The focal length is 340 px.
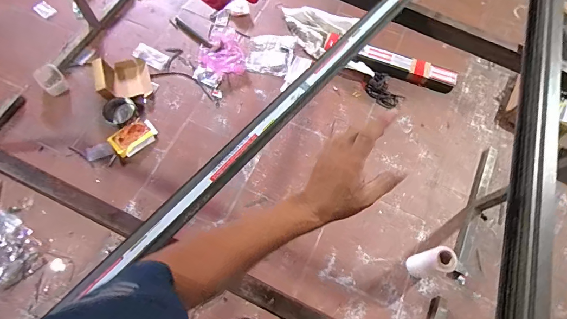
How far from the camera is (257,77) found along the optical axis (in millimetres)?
1777

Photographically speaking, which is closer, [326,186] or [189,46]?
[326,186]

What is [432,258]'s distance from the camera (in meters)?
1.227

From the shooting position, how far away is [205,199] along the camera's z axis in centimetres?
63.7

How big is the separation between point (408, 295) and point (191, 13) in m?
1.776

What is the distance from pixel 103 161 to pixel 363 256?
1208 millimetres

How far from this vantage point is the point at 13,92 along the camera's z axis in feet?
5.374

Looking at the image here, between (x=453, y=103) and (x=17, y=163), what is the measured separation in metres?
1.798

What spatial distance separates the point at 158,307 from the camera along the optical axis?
336 millimetres

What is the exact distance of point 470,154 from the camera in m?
1.639

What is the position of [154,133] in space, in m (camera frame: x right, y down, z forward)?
(-0.591, -0.118, 1.559)

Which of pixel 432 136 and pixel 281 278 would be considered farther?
pixel 432 136

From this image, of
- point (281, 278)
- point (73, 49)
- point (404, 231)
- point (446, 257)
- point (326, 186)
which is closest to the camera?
point (326, 186)

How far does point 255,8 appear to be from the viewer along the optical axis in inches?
76.54

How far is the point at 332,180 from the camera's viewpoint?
0.435 meters

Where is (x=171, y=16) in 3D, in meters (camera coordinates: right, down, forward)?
(-0.635, -0.809, 1.917)

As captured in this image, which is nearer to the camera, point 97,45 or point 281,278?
point 281,278

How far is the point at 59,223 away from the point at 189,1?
4.480 feet

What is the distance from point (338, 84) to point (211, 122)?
2.271 ft

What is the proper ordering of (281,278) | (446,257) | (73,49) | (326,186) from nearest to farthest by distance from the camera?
1. (326,186)
2. (446,257)
3. (281,278)
4. (73,49)

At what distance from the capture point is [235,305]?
1.317m

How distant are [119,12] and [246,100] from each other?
0.902m

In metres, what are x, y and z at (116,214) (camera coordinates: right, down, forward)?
(-0.300, 0.099, 0.609)
